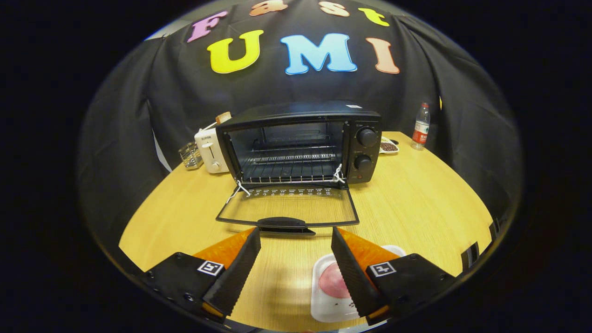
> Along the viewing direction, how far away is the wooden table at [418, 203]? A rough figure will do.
~24 cm
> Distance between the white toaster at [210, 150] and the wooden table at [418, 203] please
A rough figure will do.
~55 cm
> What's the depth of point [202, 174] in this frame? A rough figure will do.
~44 cm
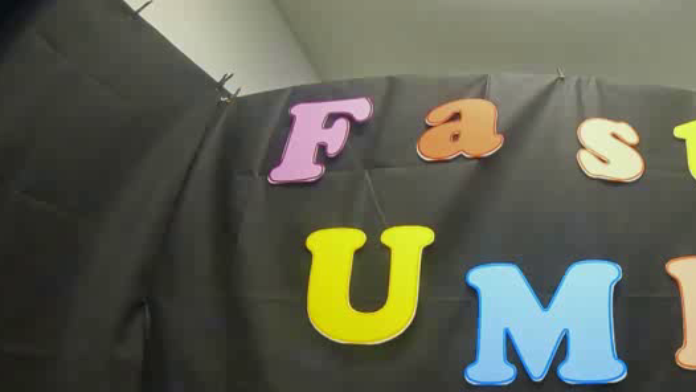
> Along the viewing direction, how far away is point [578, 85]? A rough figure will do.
~110 cm
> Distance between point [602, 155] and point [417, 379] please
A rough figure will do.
~77 cm
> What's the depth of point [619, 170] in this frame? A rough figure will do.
~90 cm
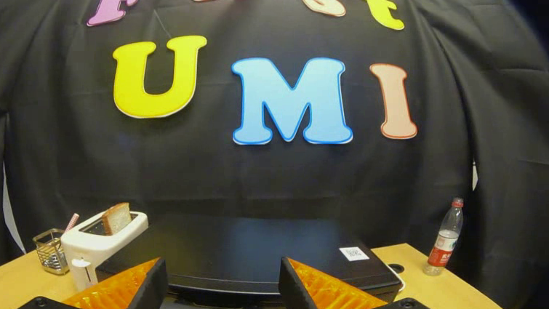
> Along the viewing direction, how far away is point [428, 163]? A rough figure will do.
~69 cm
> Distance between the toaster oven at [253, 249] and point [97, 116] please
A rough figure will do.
~66 cm
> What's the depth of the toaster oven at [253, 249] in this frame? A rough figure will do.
~27 cm
